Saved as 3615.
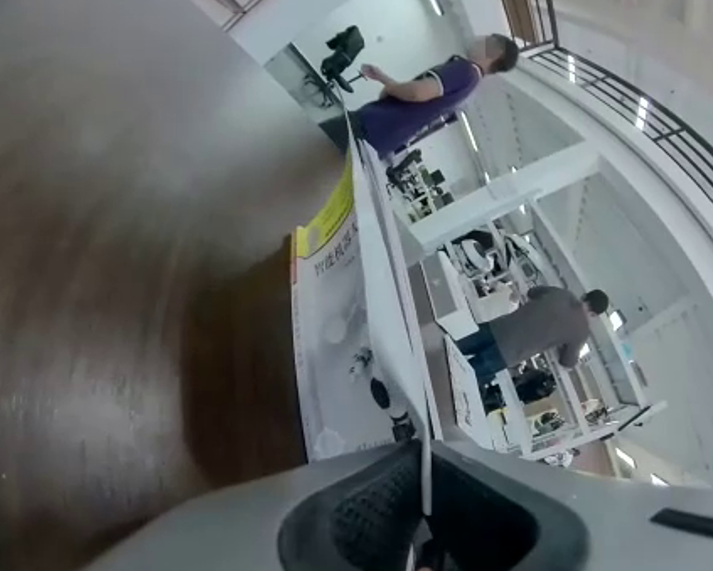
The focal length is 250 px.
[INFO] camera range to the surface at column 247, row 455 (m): 0.14
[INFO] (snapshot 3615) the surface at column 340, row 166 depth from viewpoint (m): 0.57
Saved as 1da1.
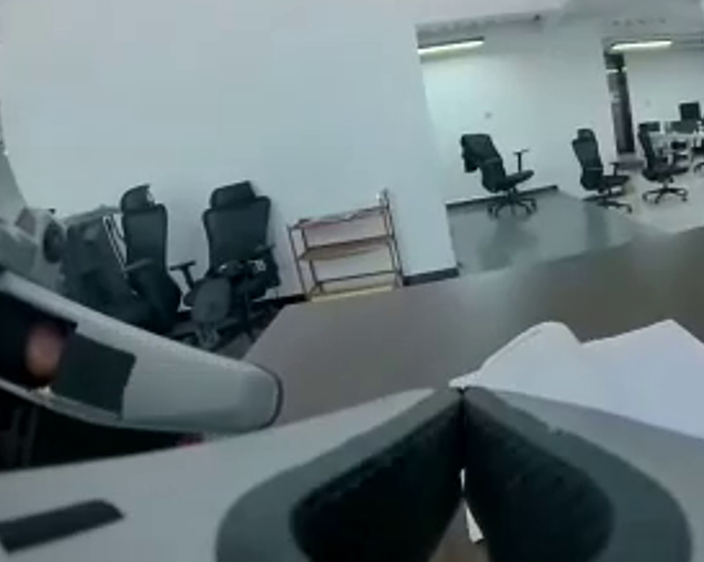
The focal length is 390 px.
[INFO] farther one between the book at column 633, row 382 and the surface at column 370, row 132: surface at column 370, row 132
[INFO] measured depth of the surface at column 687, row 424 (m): 0.31
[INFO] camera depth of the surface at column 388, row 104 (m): 2.51
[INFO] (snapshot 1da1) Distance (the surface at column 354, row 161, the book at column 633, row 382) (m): 2.46
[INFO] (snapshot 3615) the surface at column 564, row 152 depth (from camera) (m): 1.75
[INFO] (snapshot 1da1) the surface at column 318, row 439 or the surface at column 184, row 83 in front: surface at column 318, row 439
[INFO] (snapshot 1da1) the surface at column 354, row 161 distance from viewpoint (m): 2.64
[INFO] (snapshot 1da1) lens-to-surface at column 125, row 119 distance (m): 2.58
